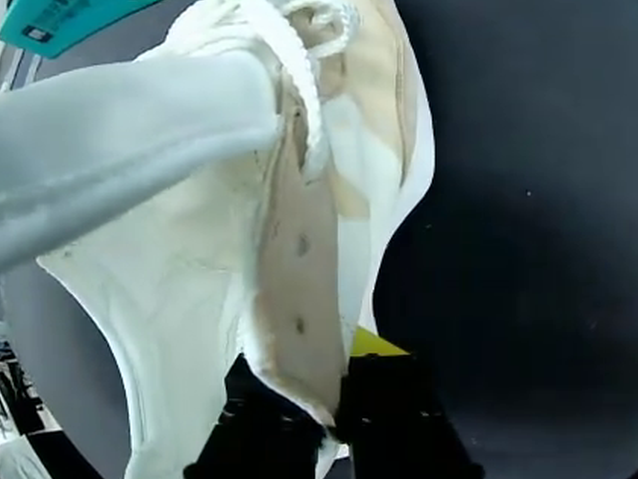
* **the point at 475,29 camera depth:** 5.1 inches
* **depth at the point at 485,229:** 5.4 inches
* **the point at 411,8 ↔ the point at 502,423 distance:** 9.5 inches
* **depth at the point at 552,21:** 4.4 inches
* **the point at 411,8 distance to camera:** 5.6 inches
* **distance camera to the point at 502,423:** 5.2 inches
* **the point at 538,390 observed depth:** 4.9 inches
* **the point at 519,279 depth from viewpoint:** 5.2 inches
